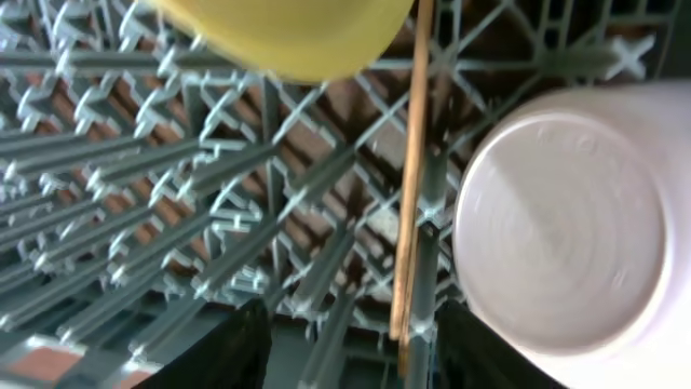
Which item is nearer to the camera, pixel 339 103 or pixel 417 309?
pixel 417 309

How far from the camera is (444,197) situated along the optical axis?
19.0cm

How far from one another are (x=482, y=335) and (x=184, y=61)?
0.502ft

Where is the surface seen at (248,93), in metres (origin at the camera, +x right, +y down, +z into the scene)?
(-0.061, -0.063, 0.216)

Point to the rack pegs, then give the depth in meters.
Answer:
[162,185], 0.245 meters

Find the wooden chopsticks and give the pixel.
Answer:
(410, 195)

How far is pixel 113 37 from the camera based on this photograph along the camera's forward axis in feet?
0.714

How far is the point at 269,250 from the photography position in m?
0.257

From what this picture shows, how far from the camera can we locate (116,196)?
27.0cm

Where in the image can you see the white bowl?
(561, 216)

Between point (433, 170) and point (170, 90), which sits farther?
point (170, 90)

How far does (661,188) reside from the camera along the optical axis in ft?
0.306

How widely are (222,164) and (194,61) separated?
0.161 feet

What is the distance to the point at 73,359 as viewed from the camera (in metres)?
0.249

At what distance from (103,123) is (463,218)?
250 mm

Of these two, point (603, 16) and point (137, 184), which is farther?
point (137, 184)

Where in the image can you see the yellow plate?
(280, 31)

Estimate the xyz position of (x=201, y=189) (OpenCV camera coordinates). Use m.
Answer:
(-0.067, -0.003, 0.161)

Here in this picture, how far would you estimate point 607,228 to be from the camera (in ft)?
0.344

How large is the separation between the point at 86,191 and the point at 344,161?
0.706ft

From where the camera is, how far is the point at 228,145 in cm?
22.7
